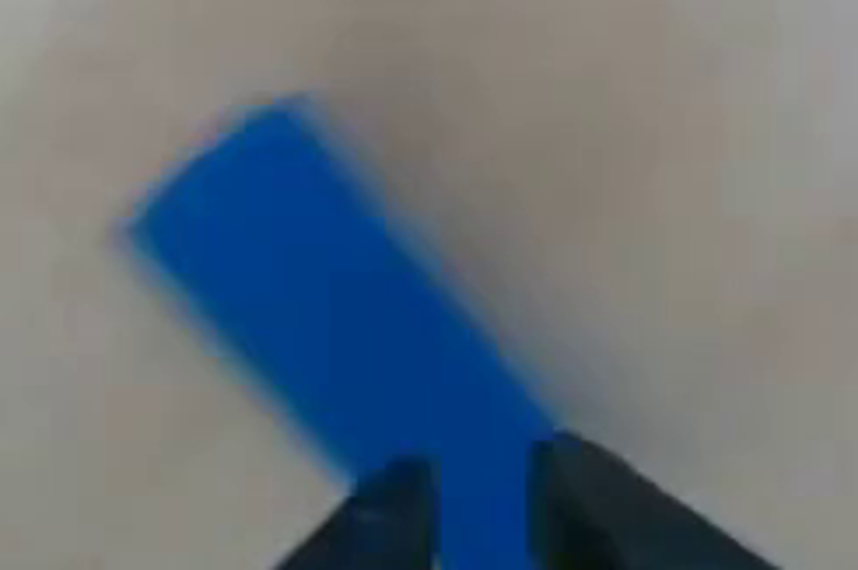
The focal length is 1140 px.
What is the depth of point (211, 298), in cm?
13.4
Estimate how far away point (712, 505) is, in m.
0.17
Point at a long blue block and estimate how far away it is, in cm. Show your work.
Location: (264, 229)
Opposite edges: (303, 427), (453, 295)
Apparent size = sqrt((453 - 303)^2 + (427 - 295)^2) = 200 px
Real size: about 2.4 cm
Distance from the camera = focal length * real size / apparent size = 1140 * 2.4 / 200 = 13.7 cm
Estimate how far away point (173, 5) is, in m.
0.14
